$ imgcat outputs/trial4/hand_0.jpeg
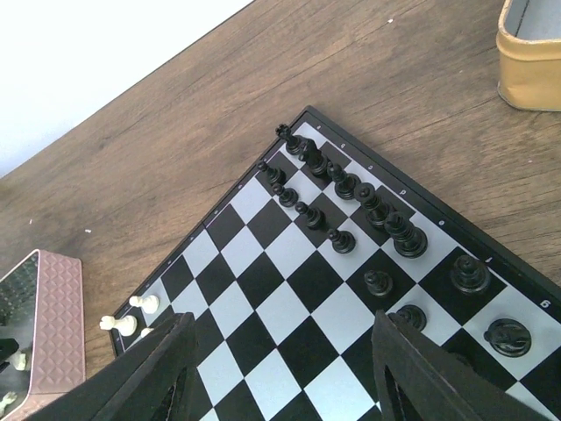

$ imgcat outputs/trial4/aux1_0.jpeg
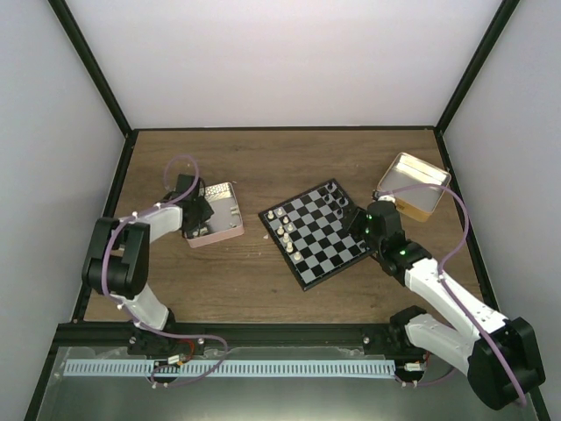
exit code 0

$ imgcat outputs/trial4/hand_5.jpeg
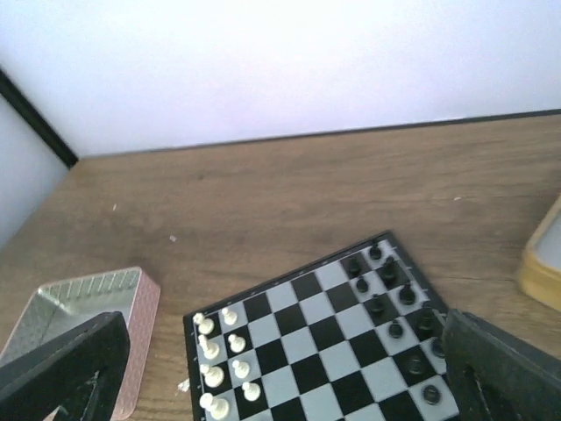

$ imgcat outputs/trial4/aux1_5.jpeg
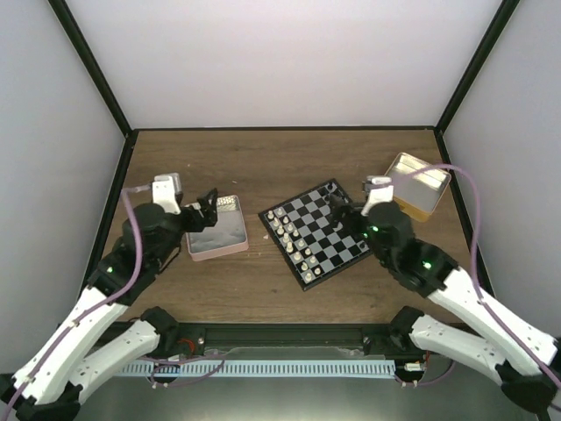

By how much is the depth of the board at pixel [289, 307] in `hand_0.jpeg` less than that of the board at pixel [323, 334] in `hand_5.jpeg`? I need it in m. 0.129 metres
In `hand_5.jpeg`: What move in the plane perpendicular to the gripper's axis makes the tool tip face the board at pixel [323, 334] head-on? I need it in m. 0.044 metres to the right, 0.203 metres down
